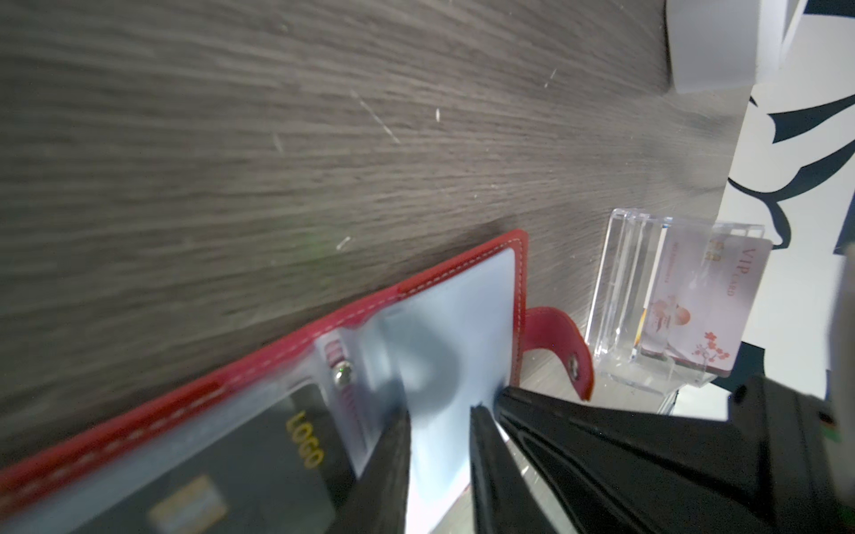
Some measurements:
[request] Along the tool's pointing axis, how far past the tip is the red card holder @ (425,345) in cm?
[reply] Approximately 0.8 cm.
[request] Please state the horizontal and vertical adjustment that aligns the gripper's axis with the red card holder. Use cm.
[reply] 0.2 cm to the left, then 2.5 cm up.
